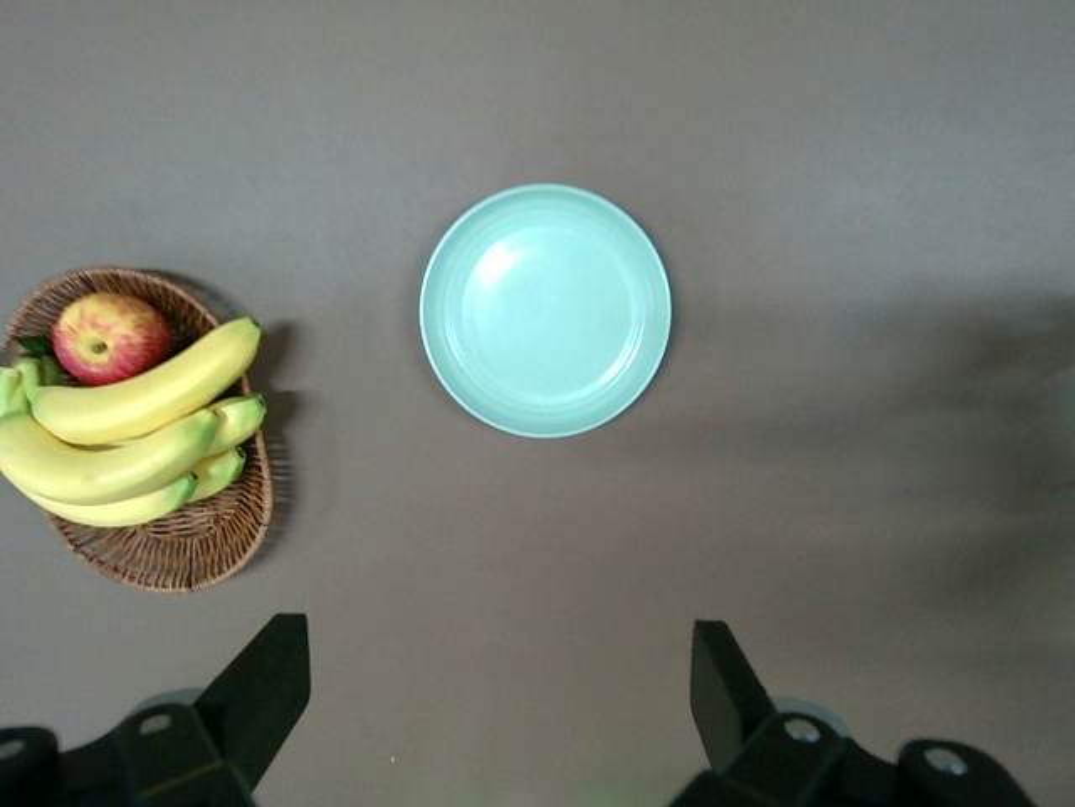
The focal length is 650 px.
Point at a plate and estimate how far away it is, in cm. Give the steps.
Location: (546, 298)
Opposite edges: (420, 311), (671, 311)
Size in pixels = 671 − 420 = 251 px
Physical size ≈ 19.8 cm
Distance from the camera = focal length × physical size ÷ size in pixels = 650 × 19.8 ÷ 251 = 51.3 cm
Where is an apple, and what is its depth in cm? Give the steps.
Location: (110, 337)
Opposite edges: (111, 293), (111, 382)
Size in pixels = 382 − 293 = 89 px
Physical size ≈ 6.6 cm
Distance from the camera = focal length × physical size ÷ size in pixels = 650 × 6.6 ÷ 89 = 48.2 cm
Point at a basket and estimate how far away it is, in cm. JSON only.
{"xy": [188, 550], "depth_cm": 57.7}
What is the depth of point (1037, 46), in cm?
48.7
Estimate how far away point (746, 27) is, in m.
0.487
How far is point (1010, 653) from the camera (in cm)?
59.9
